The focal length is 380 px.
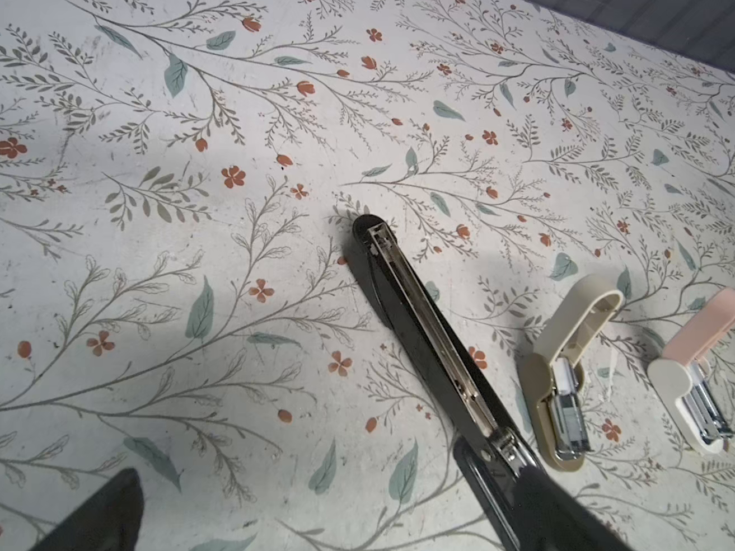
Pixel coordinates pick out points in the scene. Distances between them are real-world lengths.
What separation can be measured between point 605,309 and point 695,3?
58.0 cm

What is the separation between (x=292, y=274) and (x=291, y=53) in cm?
19.2

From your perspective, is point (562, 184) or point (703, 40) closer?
point (562, 184)

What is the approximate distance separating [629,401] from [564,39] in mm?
403

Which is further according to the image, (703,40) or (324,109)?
(703,40)

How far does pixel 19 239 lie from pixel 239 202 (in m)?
0.121

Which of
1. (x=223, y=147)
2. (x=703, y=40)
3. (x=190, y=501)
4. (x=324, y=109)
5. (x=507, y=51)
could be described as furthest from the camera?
(x=703, y=40)

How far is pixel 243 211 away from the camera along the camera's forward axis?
0.240m

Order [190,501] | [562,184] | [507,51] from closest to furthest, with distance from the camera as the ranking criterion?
1. [190,501]
2. [562,184]
3. [507,51]

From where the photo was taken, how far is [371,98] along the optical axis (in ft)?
1.067

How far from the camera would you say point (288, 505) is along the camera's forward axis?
0.186 meters

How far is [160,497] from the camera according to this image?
16.7 cm

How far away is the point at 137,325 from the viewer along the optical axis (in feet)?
0.627

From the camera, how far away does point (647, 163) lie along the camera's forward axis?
42.9cm

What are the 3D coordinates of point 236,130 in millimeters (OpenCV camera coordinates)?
(-95, -98, 263)

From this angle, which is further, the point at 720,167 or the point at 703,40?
the point at 703,40

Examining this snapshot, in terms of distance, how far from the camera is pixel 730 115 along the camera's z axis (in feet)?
1.783

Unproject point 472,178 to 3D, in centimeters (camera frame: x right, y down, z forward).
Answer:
(8.6, -7.6, 32.8)

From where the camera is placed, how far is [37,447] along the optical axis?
0.513ft

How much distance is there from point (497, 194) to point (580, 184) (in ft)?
0.330

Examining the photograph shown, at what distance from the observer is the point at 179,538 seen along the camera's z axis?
164 millimetres

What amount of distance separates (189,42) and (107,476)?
28.3 centimetres

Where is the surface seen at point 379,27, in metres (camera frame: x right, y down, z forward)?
(0.010, -0.226, 0.370)
